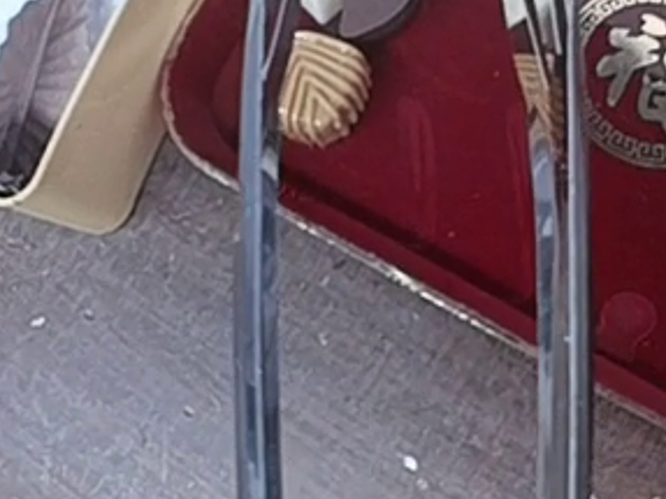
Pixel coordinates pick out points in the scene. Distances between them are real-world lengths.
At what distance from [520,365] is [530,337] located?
1.1 centimetres

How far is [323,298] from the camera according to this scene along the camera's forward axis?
0.215 m

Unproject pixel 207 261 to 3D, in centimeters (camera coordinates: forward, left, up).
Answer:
(22.4, 3.6, -0.3)

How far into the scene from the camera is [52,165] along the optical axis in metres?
0.184

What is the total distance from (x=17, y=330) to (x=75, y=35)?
0.093 m

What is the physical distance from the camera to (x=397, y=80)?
21.6cm

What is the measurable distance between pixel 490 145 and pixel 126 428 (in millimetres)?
132

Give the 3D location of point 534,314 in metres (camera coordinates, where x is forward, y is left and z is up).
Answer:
(0.201, -0.053, -0.017)

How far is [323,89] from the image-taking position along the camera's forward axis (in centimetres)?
20.3

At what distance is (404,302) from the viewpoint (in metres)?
0.210

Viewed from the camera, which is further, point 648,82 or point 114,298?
point 114,298

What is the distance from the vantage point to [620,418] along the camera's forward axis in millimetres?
193

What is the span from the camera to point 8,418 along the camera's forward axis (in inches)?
9.16

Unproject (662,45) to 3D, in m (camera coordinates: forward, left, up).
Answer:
(0.201, -0.091, 0.057)

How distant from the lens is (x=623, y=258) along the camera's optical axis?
197 mm

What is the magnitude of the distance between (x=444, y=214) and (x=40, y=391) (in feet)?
0.438

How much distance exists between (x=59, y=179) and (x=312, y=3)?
0.084 m

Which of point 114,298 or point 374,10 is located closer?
point 374,10

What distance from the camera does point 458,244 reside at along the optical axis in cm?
20.7

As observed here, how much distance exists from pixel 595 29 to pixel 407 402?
11.5cm
